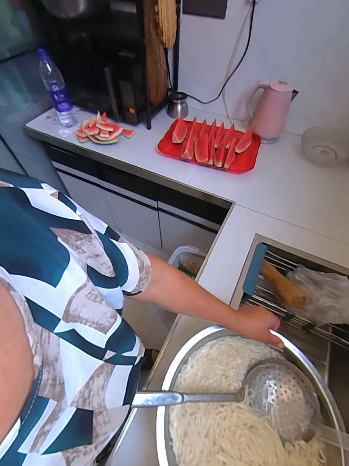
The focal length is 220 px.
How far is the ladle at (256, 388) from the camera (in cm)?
43.3
